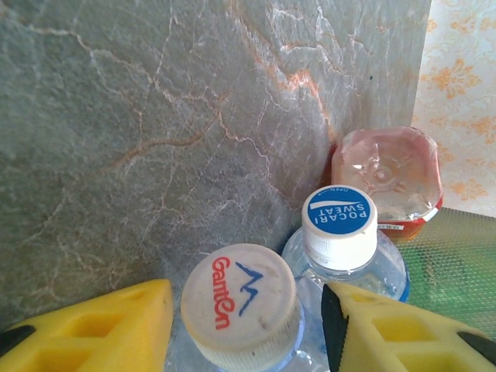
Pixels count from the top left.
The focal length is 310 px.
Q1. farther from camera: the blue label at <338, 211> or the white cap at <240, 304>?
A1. The blue label.

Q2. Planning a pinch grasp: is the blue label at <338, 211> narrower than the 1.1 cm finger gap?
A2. Nope.

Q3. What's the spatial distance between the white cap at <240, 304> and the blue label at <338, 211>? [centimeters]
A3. Around 6.3 cm.

